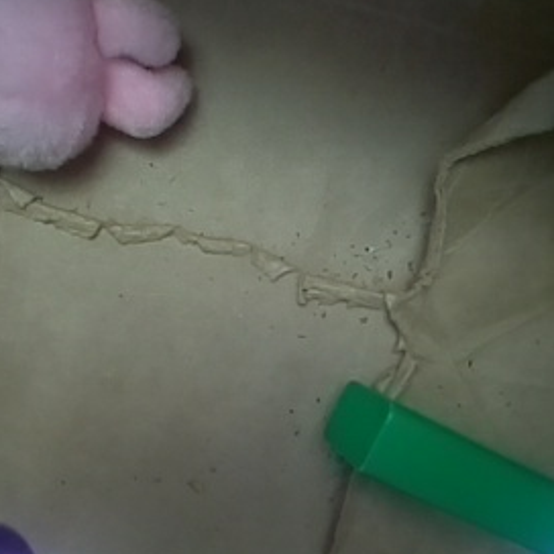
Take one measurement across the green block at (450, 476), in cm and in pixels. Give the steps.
Physical size ~ 1.6 cm
Edge pixels: (435, 507), (470, 438)
Apparent size = sqrt((470 - 435)**2 + (507 - 438)**2) = 77 px
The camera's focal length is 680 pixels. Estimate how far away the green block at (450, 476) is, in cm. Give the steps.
Depth = focal length * physical size / apparent size = 680 * 1.6 / 77 = 14.1 cm
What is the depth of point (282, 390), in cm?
17.2
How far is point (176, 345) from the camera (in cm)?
16.9
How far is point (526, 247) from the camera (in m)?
0.17
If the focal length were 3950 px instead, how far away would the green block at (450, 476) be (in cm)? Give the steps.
Depth = focal length * physical size / apparent size = 3950 * 1.6 / 77 = 82.1 cm
